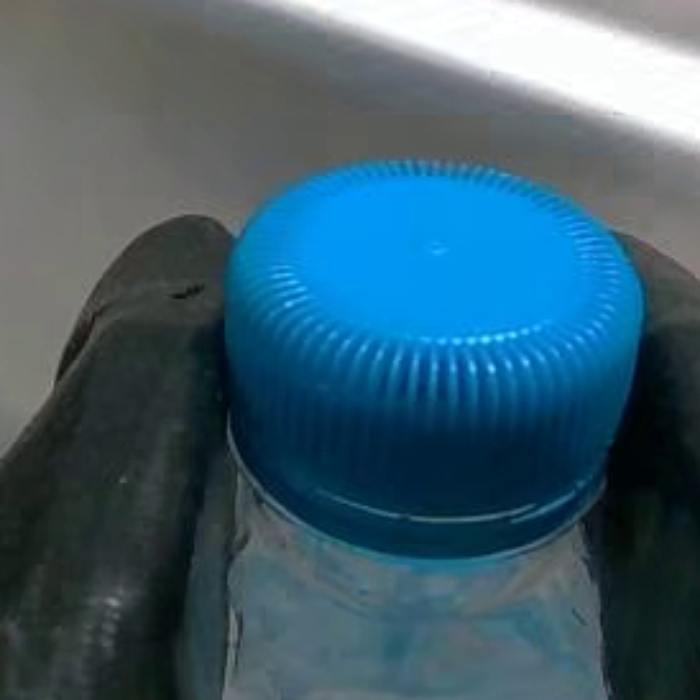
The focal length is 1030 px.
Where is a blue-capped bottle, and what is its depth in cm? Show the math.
Pixel: (433, 320)
Edges: (243, 505), (591, 505)
Span in the image = 591 - 243 = 348 px
Actual span ~ 2.4 cm
Depth = focal length * actual span / span in the image = 1030 * 2.4 / 348 = 7.1 cm
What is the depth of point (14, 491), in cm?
6.1
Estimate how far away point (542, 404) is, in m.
0.07
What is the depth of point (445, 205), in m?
0.08
